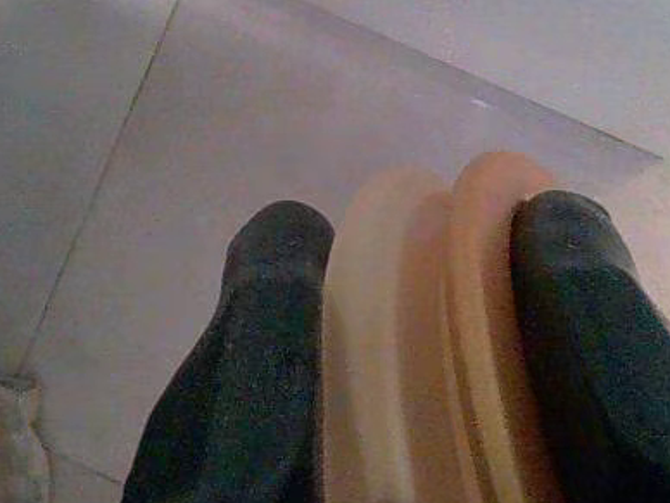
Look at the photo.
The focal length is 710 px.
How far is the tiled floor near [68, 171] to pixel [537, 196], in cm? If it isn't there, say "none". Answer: 65.2
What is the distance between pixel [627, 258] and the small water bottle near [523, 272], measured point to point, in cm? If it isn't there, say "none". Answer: none
